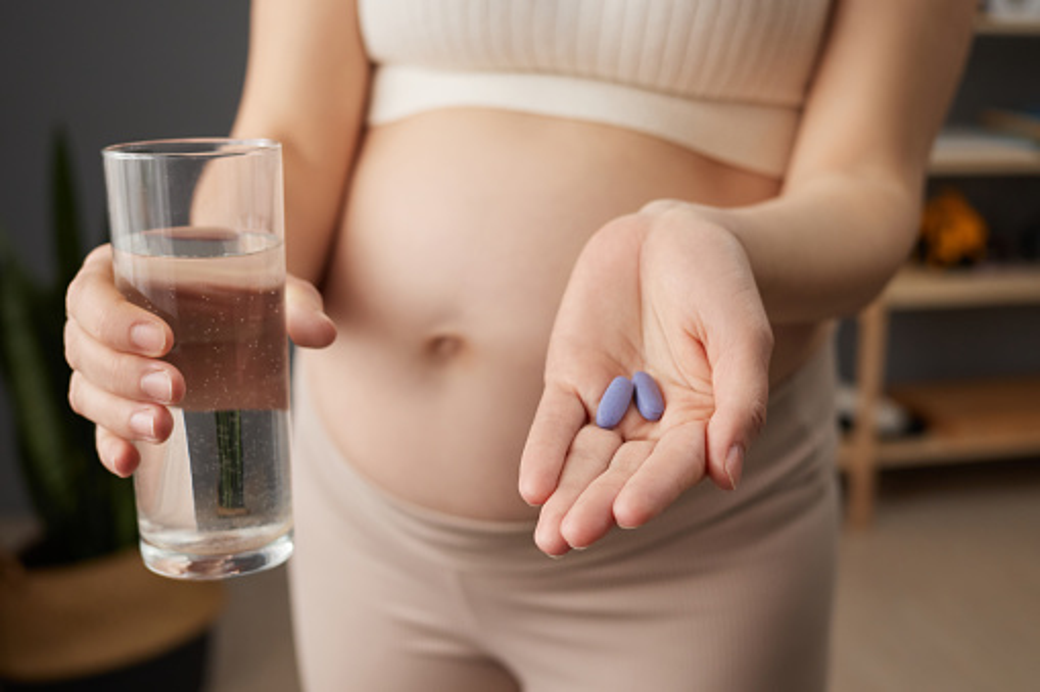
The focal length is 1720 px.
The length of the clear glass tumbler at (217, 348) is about 14.2cm.
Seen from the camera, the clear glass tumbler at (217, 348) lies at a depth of 55.2cm.
